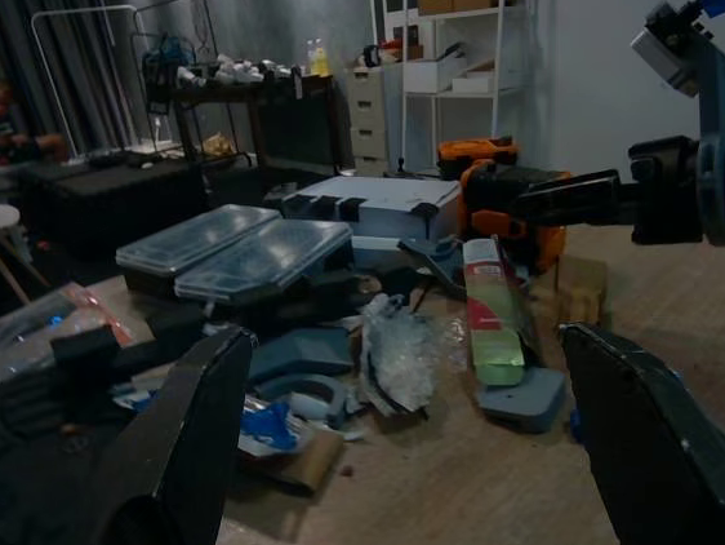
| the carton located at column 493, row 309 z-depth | 357 millimetres |
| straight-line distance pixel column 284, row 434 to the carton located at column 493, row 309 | 163 millimetres |
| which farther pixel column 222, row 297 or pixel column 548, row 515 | Pixel column 222, row 297 |
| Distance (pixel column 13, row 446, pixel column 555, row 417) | 293 millimetres |
